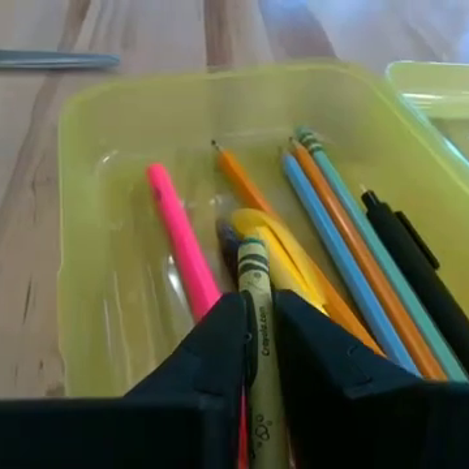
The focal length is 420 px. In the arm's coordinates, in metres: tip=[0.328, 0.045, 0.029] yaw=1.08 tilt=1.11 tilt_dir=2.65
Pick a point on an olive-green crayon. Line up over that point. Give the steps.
Olive-green crayon: at (255, 308)
Where the gripper would land: (247, 372)
Offset right in the picture ≈ -0.001 m
Offset up in the picture ≈ -0.005 m (as if seen from straight overhead; perspective puts the point's pixel above the landing spot)
Picture right, in the arm's axes = (cos(yaw), sin(yaw)) = (cos(1.08), sin(1.08)) = (0.471, 0.882)
Picture up, in the arm's axes = (-sin(yaw), cos(yaw)) = (-0.882, 0.471)
Move = offset right * picture right + offset up * picture up = -0.001 * (0.471, 0.882) + (-0.005) * (-0.882, 0.471) = (0.004, -0.003) m
Goal = tip + move = (0.328, 0.045) + (0.004, -0.003) = (0.332, 0.042) m
Distance to move = sqrt(0.004^2 + (-0.003)^2) = 0.005 m
Lined up before the move (within 0.02 m)? 0.005 < 0.02, so yes
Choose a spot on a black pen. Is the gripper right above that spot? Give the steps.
Black pen: at (427, 295)
Where the gripper would land: (247, 372)
Offset right in the picture ≈ 0.066 m
Offset up in the picture ≈ 0.026 m
Picture right, in the arm's axes = (cos(yaw), sin(yaw)) = (cos(1.08), sin(1.08)) = (0.471, 0.882)
Picture up, in the arm's axes = (-sin(yaw), cos(yaw)) = (-0.882, 0.471)
Move = offset right * picture right + offset up * picture up = 0.066 * (0.471, 0.882) + 0.026 * (-0.882, 0.471) = (0.008, 0.070) m
Goal = tip + move = (0.328, 0.045) + (0.008, 0.070) = (0.336, 0.115) m
Distance to move = sqrt(0.008^2 + 0.070^2) = 0.070 m
Lined up (within 0.02 m)? 0.070 >= 0.02, so no
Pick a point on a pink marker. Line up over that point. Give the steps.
Pink marker: at (181, 253)
Where the gripper would land: (247, 372)
Offset right in the picture ≈ -0.023 m
Offset up in the picture ≈ 0.041 m
Picture right, in the arm's axes = (cos(yaw), sin(yaw)) = (cos(1.08), sin(1.08)) = (0.471, 0.882)
Picture up, in the arm's axes = (-sin(yaw), cos(yaw)) = (-0.882, 0.471)
Move = offset right * picture right + offset up * picture up = -0.023 * (0.471, 0.882) + 0.041 * (-0.882, 0.471) = (-0.047, -0.001) m
Goal = tip + move = (0.328, 0.045) + (-0.047, -0.001) = (0.281, 0.044) m
Distance to move = sqrt((-0.047)^2 + (-0.001)^2) = 0.047 m
Lined up before the move (within 0.02 m)? 0.047 >= 0.02, so no
